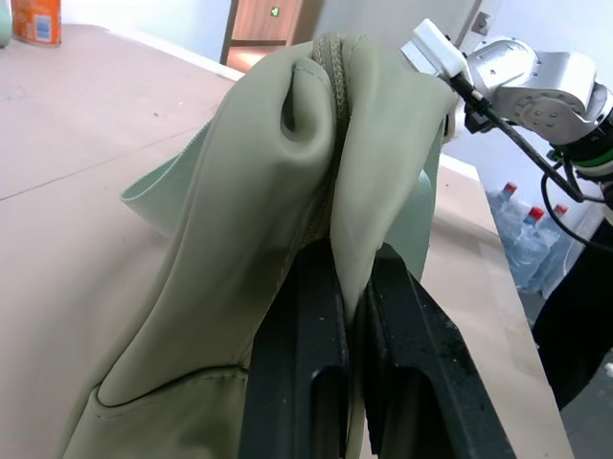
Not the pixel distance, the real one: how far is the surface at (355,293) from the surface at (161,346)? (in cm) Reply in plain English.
The distance of the surface at (355,293) from the surface at (161,346) is about 4.7 centimetres.
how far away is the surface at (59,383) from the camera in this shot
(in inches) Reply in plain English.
Along the camera's viewing axis, the surface at (59,383) is 6.3 inches out.
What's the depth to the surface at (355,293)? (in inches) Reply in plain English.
The surface at (355,293) lies at roughly 2.6 inches from the camera.
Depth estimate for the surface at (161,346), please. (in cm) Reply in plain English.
Along the camera's viewing axis, the surface at (161,346) is 8.4 centimetres out.
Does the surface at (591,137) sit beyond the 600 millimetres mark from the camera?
no
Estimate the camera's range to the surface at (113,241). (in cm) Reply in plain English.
From where the picture was taken, the surface at (113,241) is about 24.9 centimetres away.
